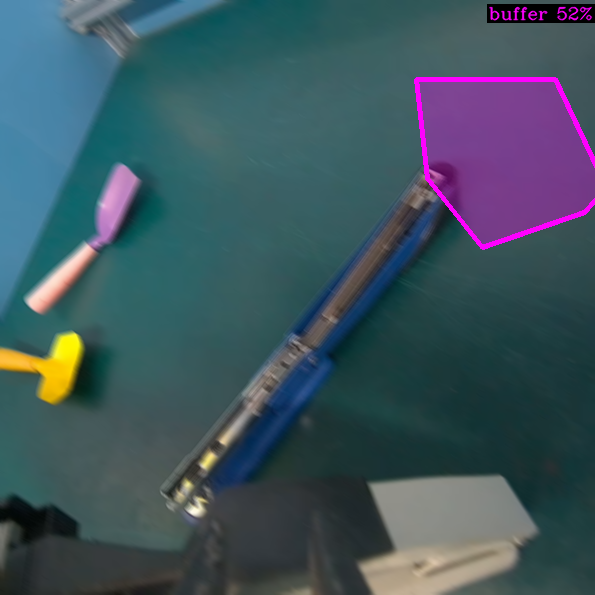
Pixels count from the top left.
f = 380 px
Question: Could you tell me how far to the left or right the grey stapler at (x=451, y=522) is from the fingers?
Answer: Right 0.073 m

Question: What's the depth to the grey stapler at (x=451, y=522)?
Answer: 0.146 m

